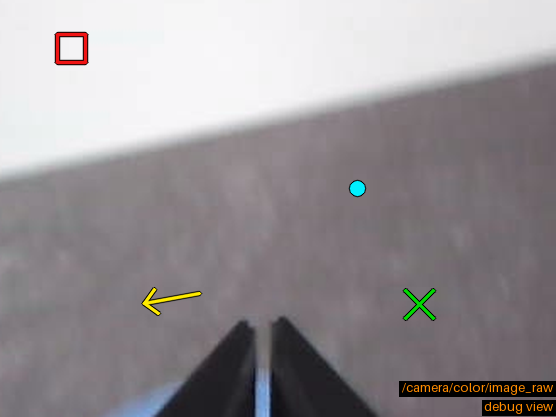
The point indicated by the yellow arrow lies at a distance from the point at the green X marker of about 20cm.
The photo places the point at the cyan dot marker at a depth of 61cm.
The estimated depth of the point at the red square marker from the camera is 78cm.
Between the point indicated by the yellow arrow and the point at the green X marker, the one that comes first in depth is the point at the green X marker.
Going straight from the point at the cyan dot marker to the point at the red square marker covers 36cm.
